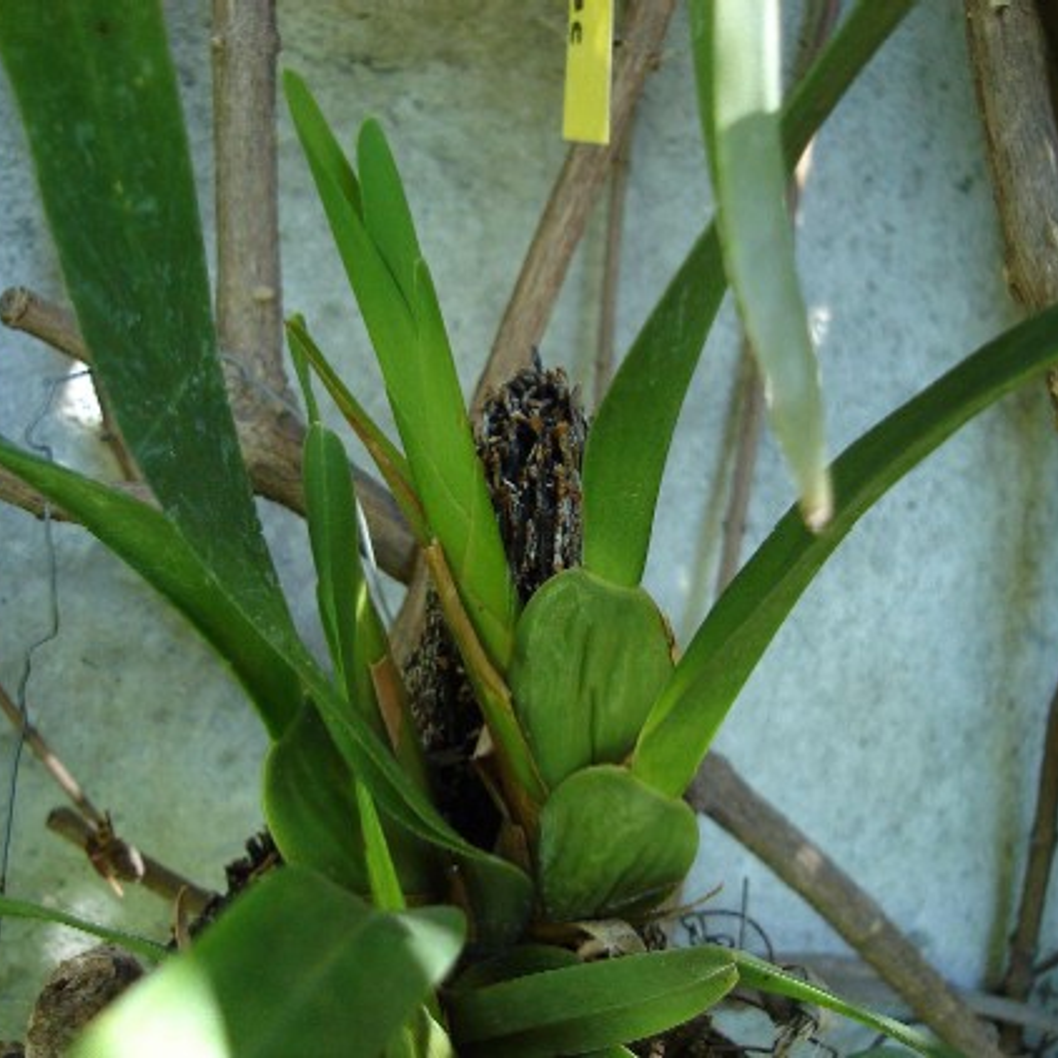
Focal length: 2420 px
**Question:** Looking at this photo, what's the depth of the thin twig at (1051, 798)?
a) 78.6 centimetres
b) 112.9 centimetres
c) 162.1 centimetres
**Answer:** a) 78.6 centimetres

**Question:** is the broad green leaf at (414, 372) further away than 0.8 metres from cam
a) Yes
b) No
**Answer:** b) No

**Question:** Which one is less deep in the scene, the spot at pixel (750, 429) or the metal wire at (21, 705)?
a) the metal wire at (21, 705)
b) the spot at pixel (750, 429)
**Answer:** a) the metal wire at (21, 705)

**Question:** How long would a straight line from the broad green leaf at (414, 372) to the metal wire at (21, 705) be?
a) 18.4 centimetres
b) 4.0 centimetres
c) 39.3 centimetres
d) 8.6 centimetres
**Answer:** a) 18.4 centimetres

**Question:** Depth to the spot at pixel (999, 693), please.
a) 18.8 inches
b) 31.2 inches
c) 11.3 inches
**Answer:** b) 31.2 inches

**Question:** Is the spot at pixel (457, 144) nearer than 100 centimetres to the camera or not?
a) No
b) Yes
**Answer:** b) Yes

